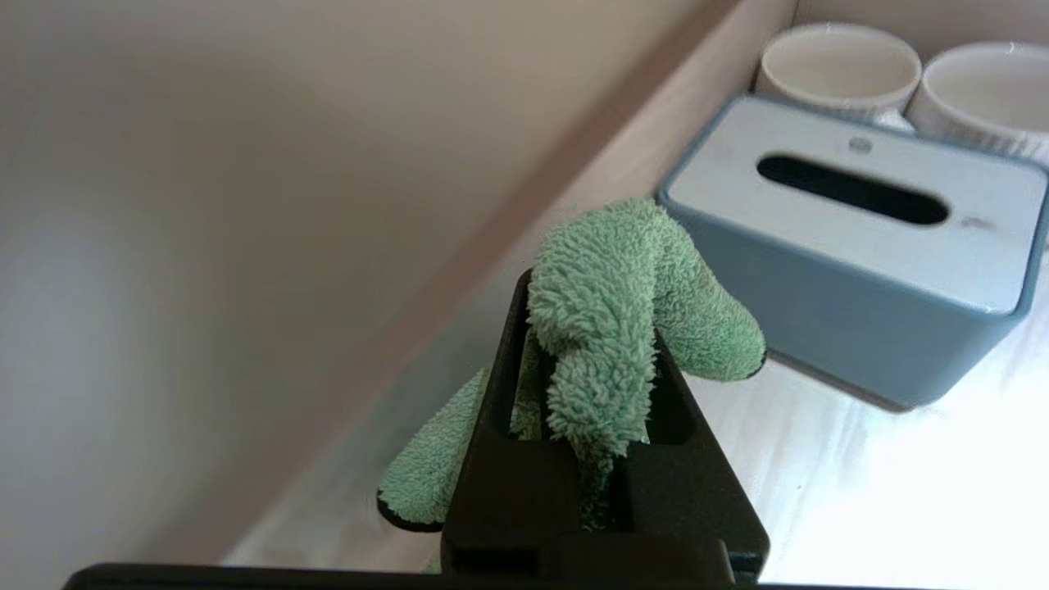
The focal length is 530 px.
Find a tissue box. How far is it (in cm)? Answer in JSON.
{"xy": [852, 237], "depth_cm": 24.7}
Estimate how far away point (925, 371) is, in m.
0.253
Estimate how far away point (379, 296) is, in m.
0.159
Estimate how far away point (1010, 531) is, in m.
0.245
